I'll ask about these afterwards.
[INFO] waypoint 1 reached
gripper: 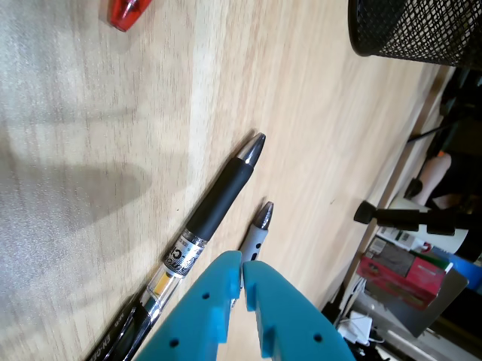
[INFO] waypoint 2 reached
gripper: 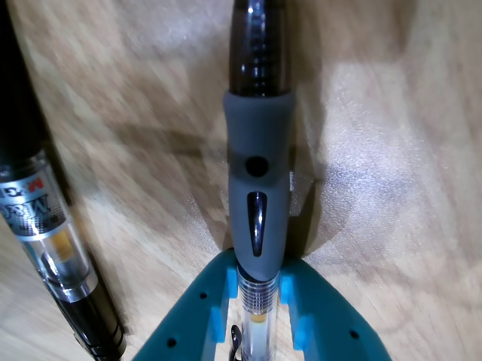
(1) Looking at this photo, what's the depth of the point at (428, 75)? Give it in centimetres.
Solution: about 7.5 centimeters
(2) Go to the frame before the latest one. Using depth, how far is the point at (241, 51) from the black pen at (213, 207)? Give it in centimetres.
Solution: about 7.9 centimeters
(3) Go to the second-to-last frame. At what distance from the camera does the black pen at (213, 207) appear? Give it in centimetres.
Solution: about 14.3 centimeters
